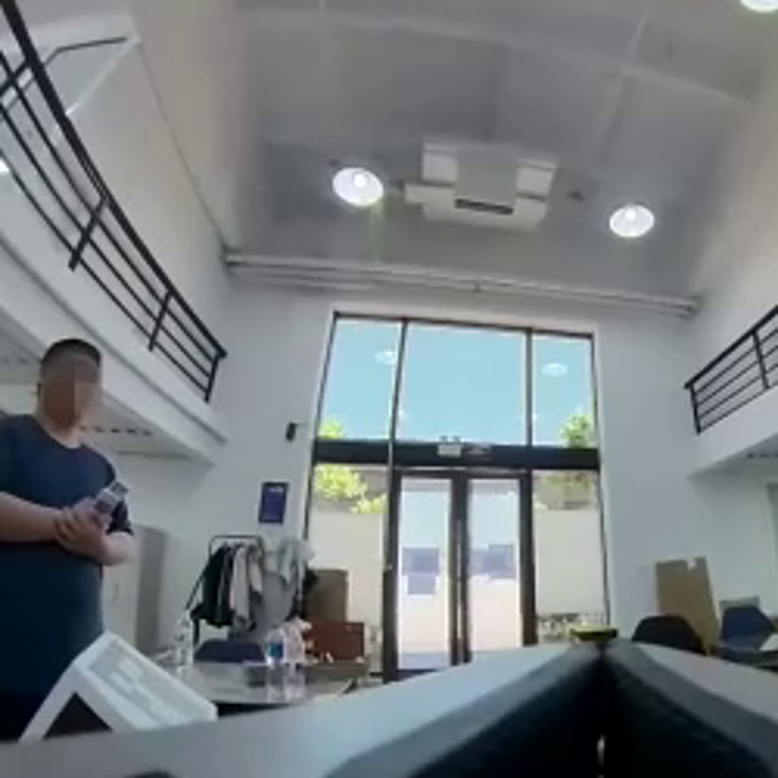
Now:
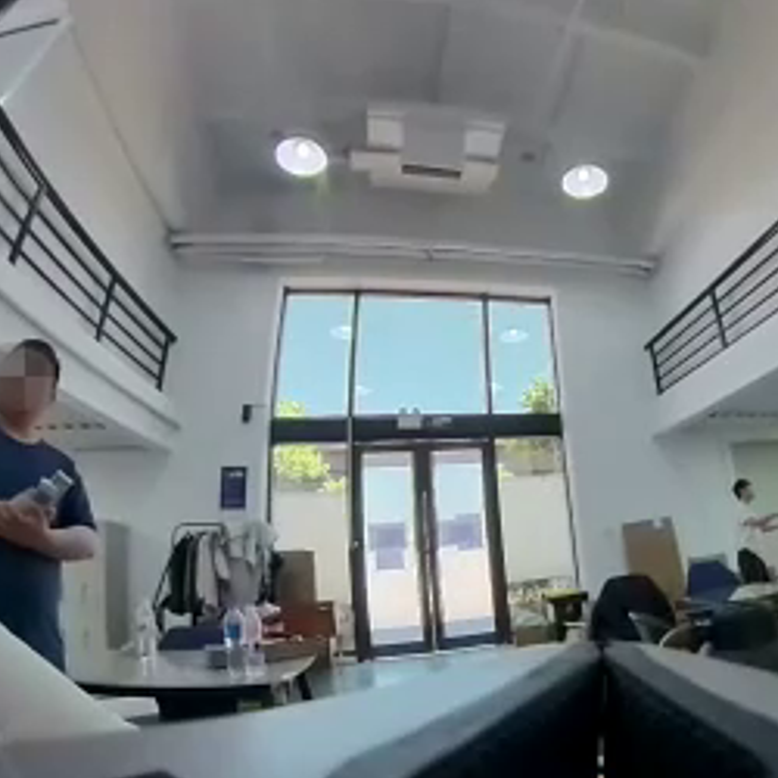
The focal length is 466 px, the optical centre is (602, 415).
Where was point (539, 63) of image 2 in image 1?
[591, 105]
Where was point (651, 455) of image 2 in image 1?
[687, 494]
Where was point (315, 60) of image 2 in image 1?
[375, 94]
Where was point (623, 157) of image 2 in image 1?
[670, 198]
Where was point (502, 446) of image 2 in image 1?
[539, 478]
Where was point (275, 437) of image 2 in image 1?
[317, 456]
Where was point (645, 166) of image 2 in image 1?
[691, 207]
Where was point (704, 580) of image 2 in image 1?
[739, 624]
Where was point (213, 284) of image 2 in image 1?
[265, 304]
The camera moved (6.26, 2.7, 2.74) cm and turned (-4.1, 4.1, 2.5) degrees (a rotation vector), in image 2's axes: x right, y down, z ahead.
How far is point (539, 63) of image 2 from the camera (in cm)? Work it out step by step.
Match in image 1: (591, 105)
Lens distortion: too large to triangulate
Depth ≈ 399.5 cm
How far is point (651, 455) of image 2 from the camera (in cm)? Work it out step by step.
Match in image 1: (687, 494)
Lens distortion: small
With the camera's turn undone = (687, 494) rotated by (4.1, -4.1, -2.5) degrees = (655, 456)
Disparity in x = 655 − 651 = 4 px, too small to triangulate
Depth ≈ 557.7 cm
